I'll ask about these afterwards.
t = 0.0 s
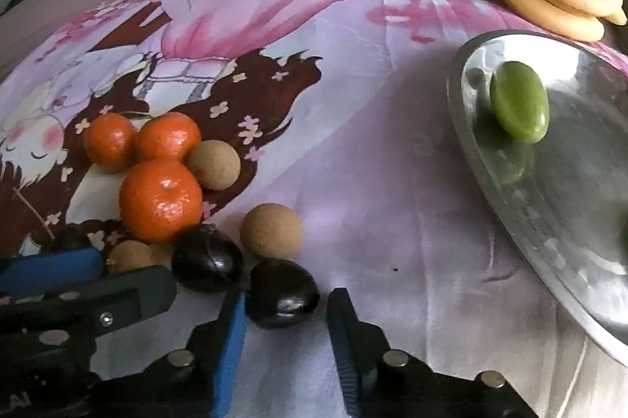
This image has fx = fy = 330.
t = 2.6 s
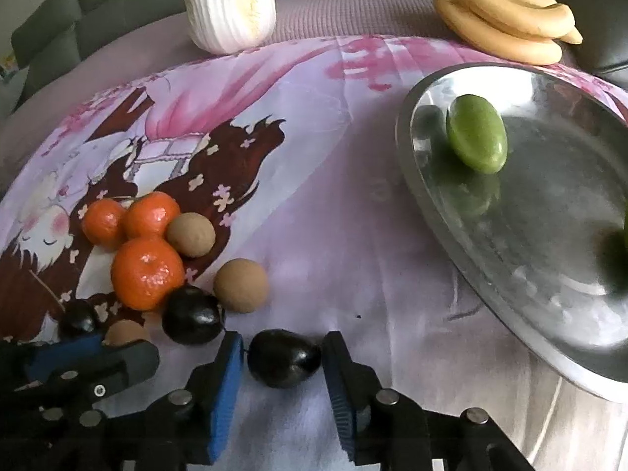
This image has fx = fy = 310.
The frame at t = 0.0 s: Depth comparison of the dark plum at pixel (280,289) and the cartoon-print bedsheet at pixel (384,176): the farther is the cartoon-print bedsheet.
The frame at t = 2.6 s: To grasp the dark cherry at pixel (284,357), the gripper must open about 30 mm.
